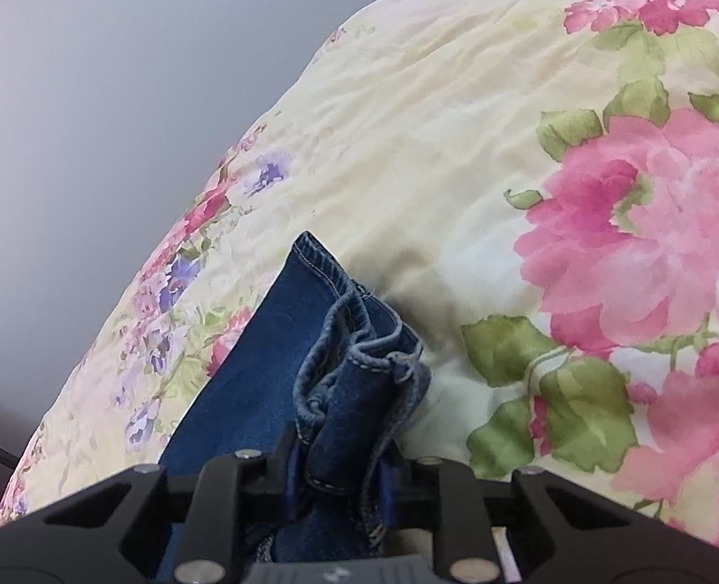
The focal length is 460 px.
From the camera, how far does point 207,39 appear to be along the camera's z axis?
150.4 centimetres

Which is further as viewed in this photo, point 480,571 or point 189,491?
point 189,491

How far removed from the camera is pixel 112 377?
641 mm

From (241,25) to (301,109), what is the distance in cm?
121.8

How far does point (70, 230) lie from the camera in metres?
1.680

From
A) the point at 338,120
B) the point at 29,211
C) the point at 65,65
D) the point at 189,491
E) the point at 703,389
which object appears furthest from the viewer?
the point at 29,211

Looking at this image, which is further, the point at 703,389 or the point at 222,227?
the point at 222,227

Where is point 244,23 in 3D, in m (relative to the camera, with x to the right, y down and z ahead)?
(-0.417, -1.018, 1.518)

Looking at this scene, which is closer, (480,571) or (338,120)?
(480,571)

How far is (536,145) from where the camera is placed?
0.259 metres

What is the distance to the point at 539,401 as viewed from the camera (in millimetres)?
179

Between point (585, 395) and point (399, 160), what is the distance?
0.241 metres

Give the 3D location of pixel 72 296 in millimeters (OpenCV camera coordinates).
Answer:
(-1278, 1, 1821)

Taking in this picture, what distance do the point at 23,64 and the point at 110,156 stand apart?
22.09 inches

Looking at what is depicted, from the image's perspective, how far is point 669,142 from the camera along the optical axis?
0.633 feet

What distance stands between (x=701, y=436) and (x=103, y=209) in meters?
1.980

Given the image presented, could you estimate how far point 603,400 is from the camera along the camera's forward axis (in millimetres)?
157

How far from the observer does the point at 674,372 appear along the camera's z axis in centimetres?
13.8

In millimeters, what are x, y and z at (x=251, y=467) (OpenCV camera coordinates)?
(-22, 37, 92)

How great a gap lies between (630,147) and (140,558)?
26.2cm

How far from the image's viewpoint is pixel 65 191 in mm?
1597

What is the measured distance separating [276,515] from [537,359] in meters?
0.140

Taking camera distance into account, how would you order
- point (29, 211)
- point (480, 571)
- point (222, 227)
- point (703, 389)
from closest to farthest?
point (480, 571) < point (703, 389) < point (222, 227) < point (29, 211)
